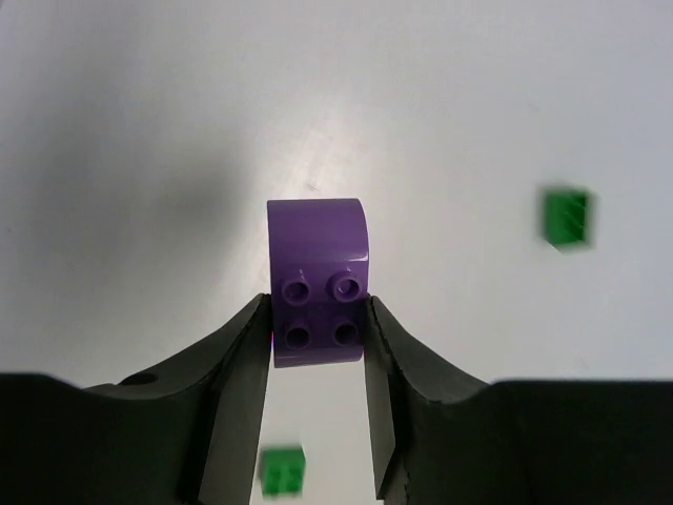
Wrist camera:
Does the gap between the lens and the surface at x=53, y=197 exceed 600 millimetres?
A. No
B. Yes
A
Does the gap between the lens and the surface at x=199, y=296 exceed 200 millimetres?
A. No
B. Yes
B
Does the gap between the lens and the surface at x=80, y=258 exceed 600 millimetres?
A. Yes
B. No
B
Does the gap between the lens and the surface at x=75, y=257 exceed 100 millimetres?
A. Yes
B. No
A
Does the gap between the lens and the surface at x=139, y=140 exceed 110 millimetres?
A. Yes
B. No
A
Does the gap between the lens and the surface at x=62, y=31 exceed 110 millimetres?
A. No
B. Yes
B
